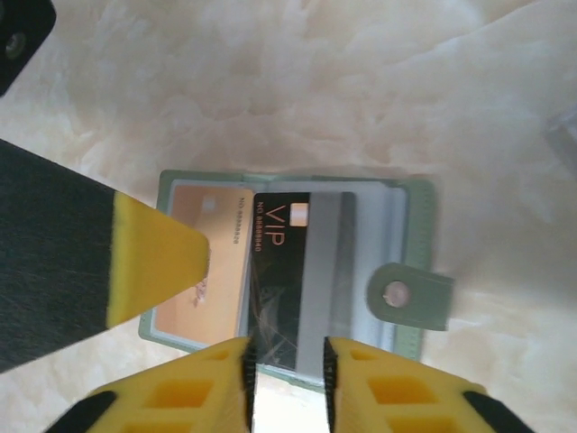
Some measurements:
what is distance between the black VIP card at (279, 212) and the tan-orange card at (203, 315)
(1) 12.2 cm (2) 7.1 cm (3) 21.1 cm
(2)
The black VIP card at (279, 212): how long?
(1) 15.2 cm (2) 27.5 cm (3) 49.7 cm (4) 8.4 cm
(4)
